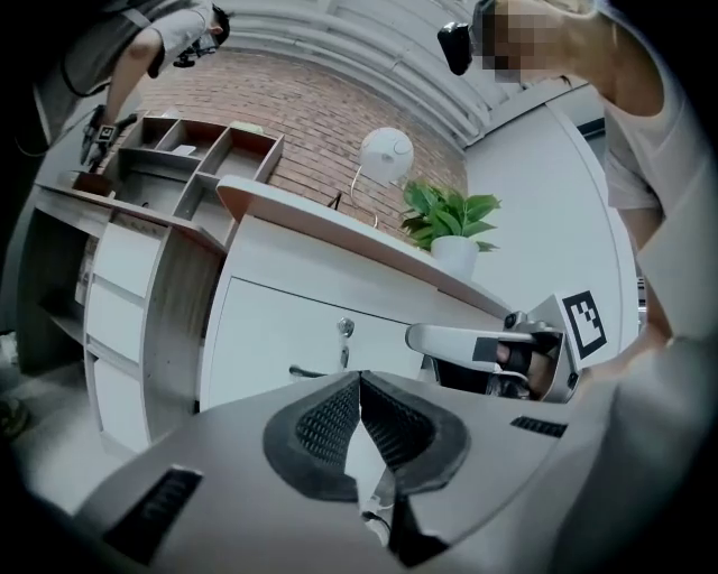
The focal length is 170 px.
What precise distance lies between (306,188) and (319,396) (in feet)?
2.952

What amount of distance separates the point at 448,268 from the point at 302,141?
1.025m

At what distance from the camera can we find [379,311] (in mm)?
246

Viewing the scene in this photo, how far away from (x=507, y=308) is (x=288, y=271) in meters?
0.439

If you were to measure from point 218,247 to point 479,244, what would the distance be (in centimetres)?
59.9

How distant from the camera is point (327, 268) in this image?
218 mm

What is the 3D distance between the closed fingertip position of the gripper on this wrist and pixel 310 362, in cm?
12.2

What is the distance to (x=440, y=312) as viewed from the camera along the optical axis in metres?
0.318

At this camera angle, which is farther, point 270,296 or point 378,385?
point 270,296

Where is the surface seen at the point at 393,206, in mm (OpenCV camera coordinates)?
(213, -498, 948)

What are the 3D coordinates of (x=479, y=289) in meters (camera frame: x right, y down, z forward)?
(0.210, 0.000, 0.256)

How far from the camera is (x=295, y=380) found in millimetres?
194

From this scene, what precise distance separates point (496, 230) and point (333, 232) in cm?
142.3

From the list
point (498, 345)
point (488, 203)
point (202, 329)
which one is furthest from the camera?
point (202, 329)

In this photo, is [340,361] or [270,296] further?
[340,361]

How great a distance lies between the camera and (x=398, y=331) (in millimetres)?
258

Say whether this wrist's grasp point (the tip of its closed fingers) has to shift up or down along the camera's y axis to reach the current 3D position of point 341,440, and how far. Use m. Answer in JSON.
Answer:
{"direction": "down", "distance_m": 0.032}

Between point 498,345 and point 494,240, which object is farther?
point 494,240

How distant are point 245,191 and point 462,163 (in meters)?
2.117

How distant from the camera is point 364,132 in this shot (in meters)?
0.887

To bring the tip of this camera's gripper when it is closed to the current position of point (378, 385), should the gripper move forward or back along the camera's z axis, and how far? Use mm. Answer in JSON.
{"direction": "back", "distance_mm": 24}

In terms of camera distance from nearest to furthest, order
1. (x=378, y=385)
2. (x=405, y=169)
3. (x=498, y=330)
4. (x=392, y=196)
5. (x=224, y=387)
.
(x=378, y=385)
(x=224, y=387)
(x=405, y=169)
(x=498, y=330)
(x=392, y=196)

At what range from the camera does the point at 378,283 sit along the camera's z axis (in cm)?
24.8

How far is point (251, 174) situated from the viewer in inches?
24.50

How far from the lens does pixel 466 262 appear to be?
302 millimetres

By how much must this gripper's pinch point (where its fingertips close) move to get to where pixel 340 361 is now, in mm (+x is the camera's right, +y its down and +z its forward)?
(-31, 44, 109)

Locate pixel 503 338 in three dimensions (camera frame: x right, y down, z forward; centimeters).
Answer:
(11.4, 3.8, 10.6)
